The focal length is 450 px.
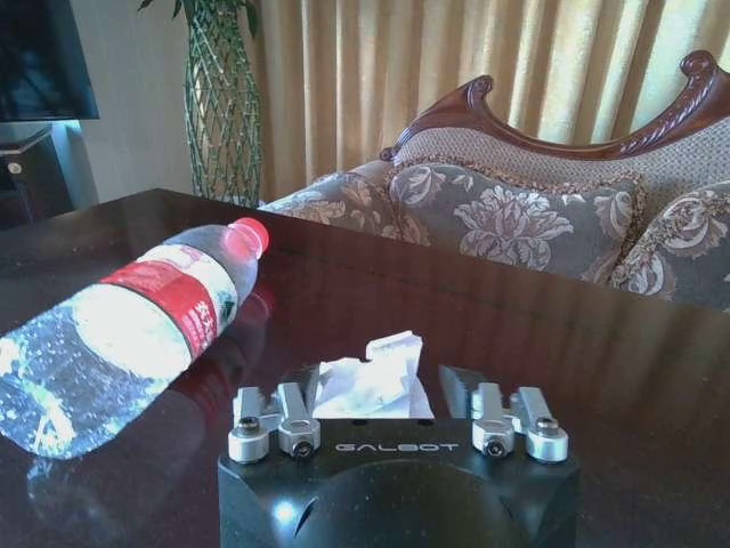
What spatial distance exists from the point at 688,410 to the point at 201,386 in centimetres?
26.0

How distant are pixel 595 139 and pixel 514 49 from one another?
0.495m

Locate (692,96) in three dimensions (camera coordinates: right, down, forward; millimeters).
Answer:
(905, -490, 1208)

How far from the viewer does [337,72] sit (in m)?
2.193

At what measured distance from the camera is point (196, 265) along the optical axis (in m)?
0.260

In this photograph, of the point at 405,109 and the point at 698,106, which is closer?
the point at 698,106

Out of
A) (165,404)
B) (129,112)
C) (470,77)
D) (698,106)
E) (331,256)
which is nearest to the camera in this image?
(165,404)

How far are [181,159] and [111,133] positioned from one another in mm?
445

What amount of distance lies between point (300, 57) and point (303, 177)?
2.037 ft

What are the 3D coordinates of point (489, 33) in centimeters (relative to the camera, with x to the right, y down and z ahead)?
(53.1, -99.6, 182.1)

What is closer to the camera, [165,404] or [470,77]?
[165,404]

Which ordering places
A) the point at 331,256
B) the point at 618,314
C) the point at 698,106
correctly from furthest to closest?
1. the point at 698,106
2. the point at 331,256
3. the point at 618,314

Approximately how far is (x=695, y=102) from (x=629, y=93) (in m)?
0.541

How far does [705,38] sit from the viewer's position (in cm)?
151.8

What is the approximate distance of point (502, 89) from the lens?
74.42 inches

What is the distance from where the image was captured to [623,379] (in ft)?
0.826

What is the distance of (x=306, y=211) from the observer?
1159mm

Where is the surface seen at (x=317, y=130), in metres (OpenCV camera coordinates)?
(-0.227, -0.775, 2.372)

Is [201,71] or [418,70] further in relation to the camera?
[418,70]

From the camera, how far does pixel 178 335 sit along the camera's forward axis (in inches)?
8.81

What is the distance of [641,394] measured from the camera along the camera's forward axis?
0.789 feet

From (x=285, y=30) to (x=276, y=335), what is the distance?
2.367 metres

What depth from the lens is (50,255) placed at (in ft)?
1.335
